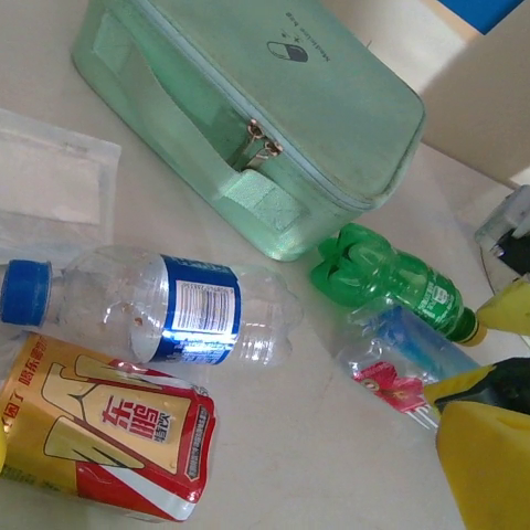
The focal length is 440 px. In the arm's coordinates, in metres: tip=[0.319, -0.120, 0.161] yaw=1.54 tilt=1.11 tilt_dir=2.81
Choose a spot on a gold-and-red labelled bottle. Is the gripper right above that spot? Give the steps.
Gold-and-red labelled bottle: pixel (80, 421)
Where the gripper would land: (91, 478)
Gap right in the picture ≈ -0.009 m
Gap up in the picture ≈ 0.019 m
Picture right, in the arm's axes = (cos(yaw), sin(yaw)) = (cos(1.54), sin(1.54)) = (0.031, 1.000)
Picture up, in the arm's axes = (-sin(yaw), cos(yaw)) = (-1.000, 0.031)
Move = gap right × picture right + gap up × picture up = -0.009 × (0.031, 1.000) + 0.019 × (-1.000, 0.031) = (-0.019, -0.008) m
Target = tip + move = (0.319, -0.120) + (-0.019, -0.008) = (0.300, -0.128) m
Distance to move = √((-0.019)² + (-0.008)²) = 0.021 m
Lined up (within 0.02 m)? 0.021 ≥ 0.02, so no
